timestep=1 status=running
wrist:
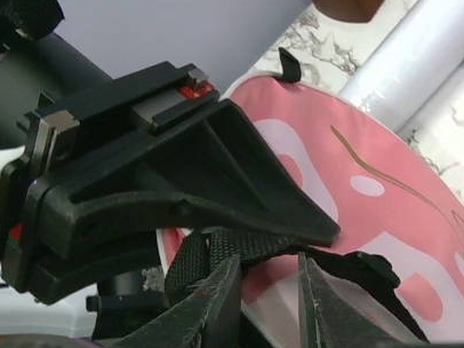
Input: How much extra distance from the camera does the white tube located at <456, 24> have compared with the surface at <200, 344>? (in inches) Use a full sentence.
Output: Measured from the camera, the white tube located at <456, 24> sits behind the surface at <200, 344> by 11 in.
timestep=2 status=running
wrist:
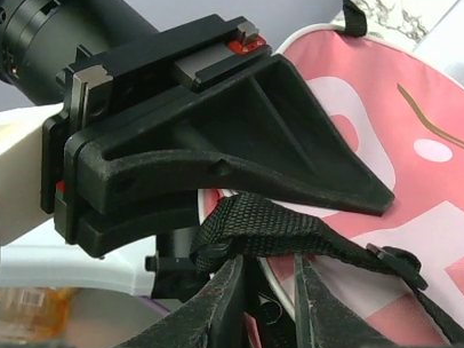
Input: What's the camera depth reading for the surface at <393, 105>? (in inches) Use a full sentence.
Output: Looking through the camera, the surface at <393, 105> is about 9 in away.
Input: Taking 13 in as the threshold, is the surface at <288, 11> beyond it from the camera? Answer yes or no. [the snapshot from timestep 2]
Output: yes
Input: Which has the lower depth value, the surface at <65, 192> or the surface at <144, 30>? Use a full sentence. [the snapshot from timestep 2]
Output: Depth-wise, of the surface at <65, 192> and the surface at <144, 30>, the nearer is the surface at <65, 192>.
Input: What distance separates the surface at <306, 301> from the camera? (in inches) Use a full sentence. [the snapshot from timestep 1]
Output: In camera coordinates, the surface at <306, 301> has a depth of 4 in.
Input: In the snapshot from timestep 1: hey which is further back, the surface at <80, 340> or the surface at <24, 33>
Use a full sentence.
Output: Between the surface at <80, 340> and the surface at <24, 33>, the object deeper in the scene is the surface at <80, 340>.
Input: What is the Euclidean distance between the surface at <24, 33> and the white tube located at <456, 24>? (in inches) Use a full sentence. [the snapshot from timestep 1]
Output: The direct distance between the surface at <24, 33> and the white tube located at <456, 24> works out to 13 in.
